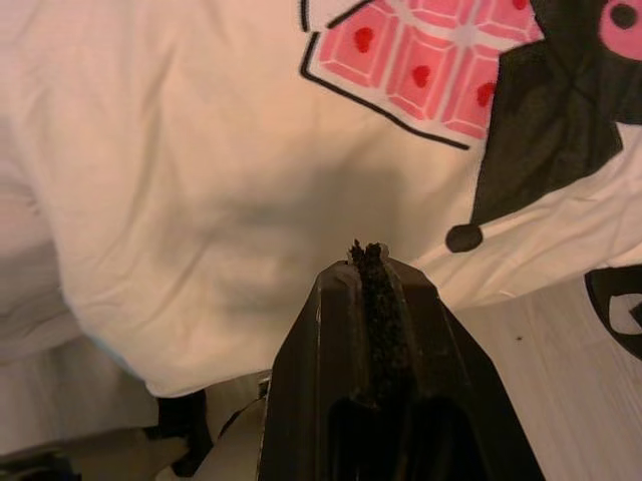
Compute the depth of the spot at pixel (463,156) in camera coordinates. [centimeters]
20.3cm.
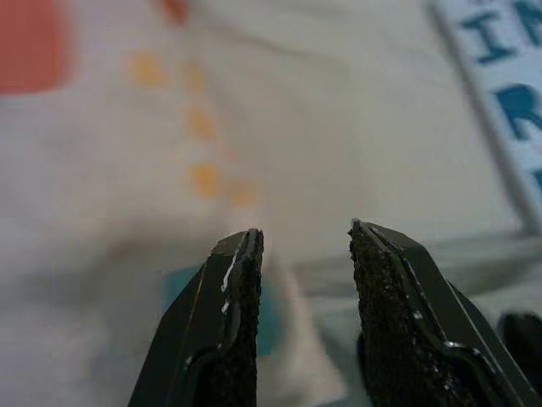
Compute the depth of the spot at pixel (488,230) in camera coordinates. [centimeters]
21.0cm.
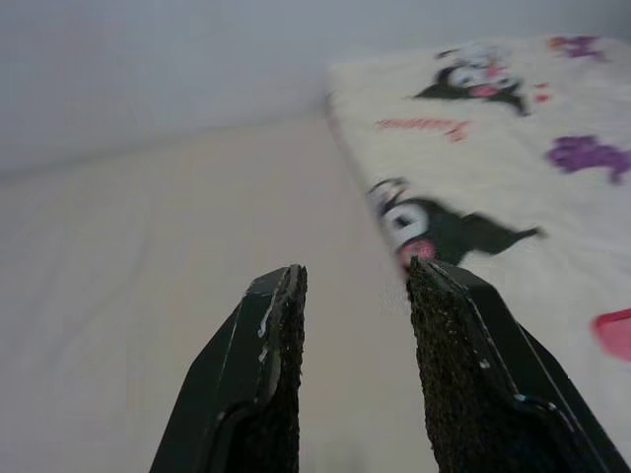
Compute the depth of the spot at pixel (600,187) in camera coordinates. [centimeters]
48.6cm.
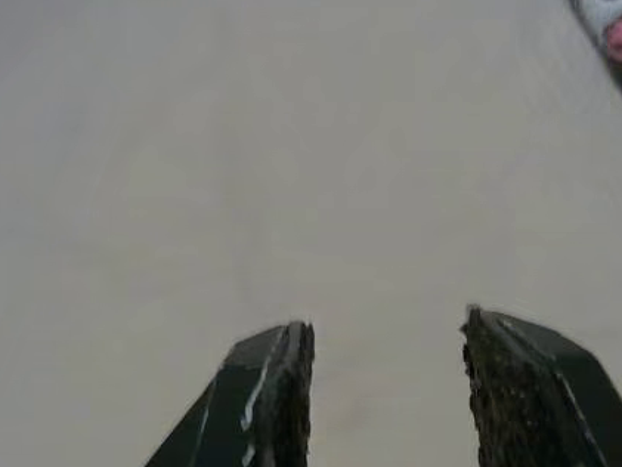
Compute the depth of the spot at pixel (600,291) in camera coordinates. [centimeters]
36.0cm.
